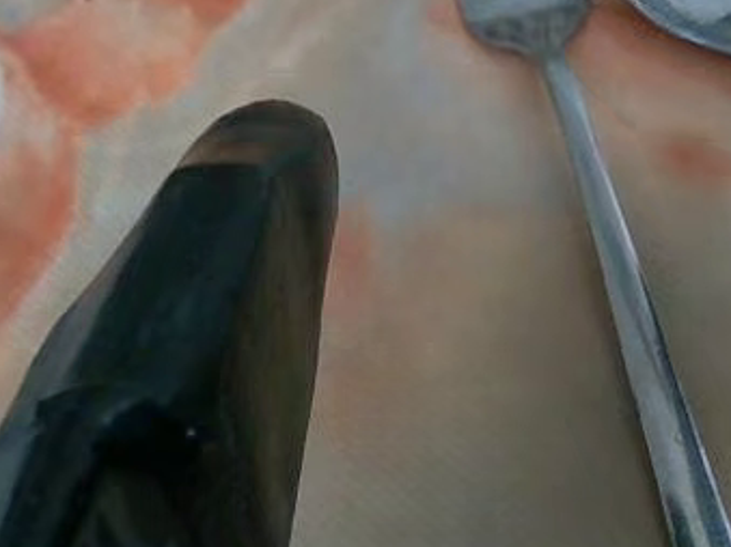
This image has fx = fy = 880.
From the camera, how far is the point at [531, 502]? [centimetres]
Estimated at 11.0 cm.

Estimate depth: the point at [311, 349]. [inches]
Around 3.8 in.

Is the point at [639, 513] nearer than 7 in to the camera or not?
Yes

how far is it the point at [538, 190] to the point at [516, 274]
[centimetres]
Roughly 1.4 cm.

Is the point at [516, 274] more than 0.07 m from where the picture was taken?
Yes

